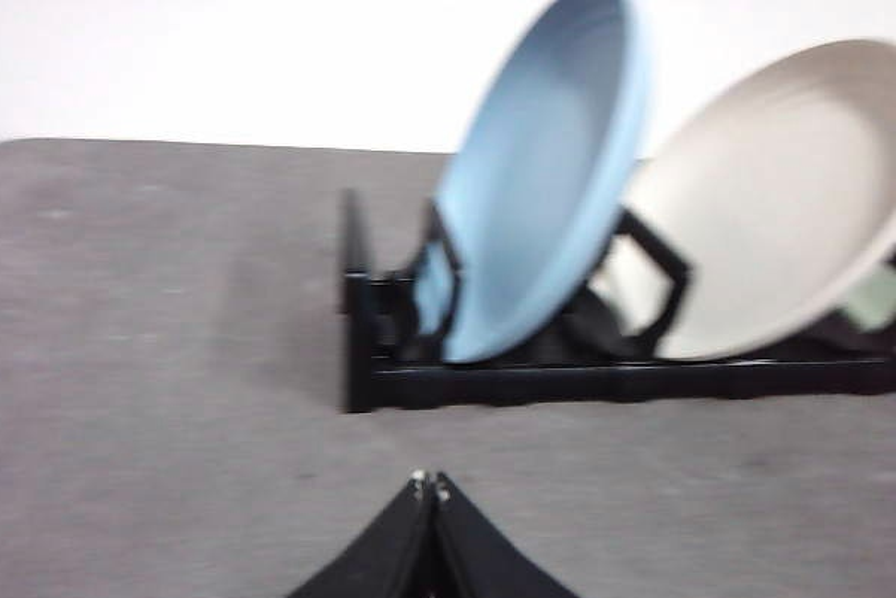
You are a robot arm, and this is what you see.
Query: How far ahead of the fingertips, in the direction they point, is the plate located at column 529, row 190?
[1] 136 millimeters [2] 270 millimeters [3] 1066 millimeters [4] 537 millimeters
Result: [2] 270 millimeters
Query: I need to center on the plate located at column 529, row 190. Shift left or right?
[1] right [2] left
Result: [1] right
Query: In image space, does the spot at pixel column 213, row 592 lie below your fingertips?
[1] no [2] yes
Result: [2] yes
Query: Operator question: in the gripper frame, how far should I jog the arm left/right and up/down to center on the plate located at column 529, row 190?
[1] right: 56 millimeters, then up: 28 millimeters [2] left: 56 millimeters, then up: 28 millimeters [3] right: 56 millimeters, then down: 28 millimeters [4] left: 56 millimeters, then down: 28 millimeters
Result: [1] right: 56 millimeters, then up: 28 millimeters
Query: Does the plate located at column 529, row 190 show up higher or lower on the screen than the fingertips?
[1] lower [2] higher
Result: [2] higher
